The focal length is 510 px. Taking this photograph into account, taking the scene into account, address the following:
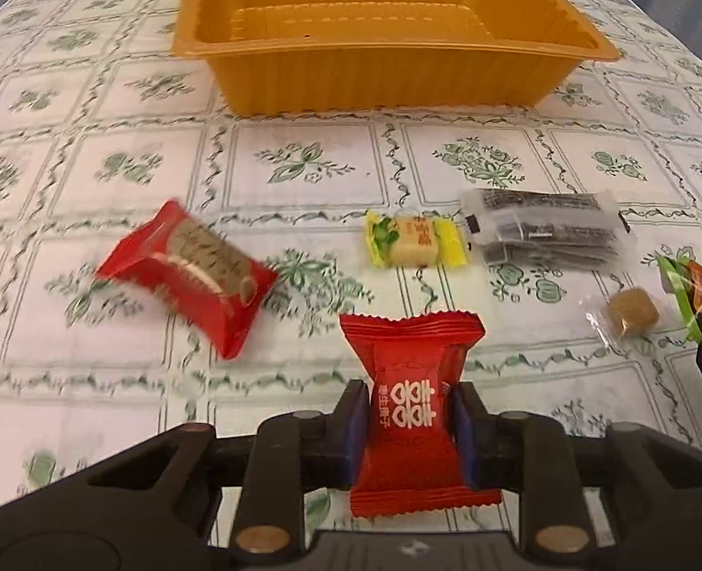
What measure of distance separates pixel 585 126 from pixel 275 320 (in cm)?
25.8

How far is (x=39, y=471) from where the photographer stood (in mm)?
162

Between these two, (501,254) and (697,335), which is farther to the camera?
(501,254)

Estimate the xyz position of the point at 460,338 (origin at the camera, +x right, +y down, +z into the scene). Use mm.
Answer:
(32, 16, 147)

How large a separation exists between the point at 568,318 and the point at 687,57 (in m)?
0.434

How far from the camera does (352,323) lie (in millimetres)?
152

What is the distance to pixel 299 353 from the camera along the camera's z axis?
8.04 inches

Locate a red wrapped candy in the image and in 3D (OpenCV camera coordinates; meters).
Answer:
(410, 368), at (0.016, 0.023, 0.140)

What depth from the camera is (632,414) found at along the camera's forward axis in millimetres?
191

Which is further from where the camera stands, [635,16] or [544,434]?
[635,16]

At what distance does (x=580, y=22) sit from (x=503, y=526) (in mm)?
321

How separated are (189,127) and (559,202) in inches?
8.53

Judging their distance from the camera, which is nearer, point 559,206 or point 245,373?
point 245,373

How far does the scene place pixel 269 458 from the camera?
8.4 centimetres

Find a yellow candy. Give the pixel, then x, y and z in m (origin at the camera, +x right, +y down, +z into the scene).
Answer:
(416, 243), at (0.029, -0.019, 0.228)

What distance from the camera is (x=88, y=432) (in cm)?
17.5

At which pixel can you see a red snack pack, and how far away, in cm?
[188,274], 18.6 cm

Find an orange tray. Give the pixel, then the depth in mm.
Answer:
(358, 47), 245 mm

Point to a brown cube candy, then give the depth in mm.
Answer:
(628, 311), 212 mm

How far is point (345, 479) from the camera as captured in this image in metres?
0.094

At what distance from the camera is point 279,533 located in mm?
65

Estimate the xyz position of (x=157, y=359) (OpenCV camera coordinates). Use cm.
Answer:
(-7.9, 3.0, 19.7)
